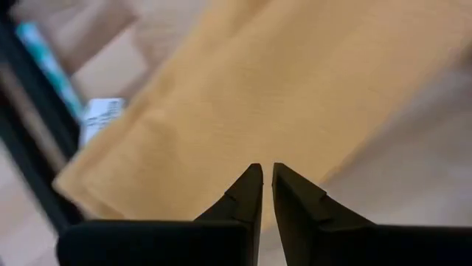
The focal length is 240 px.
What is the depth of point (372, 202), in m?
0.195
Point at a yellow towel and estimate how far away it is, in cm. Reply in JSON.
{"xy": [251, 96], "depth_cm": 20.5}
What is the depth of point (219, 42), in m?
0.210
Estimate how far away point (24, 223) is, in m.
0.255
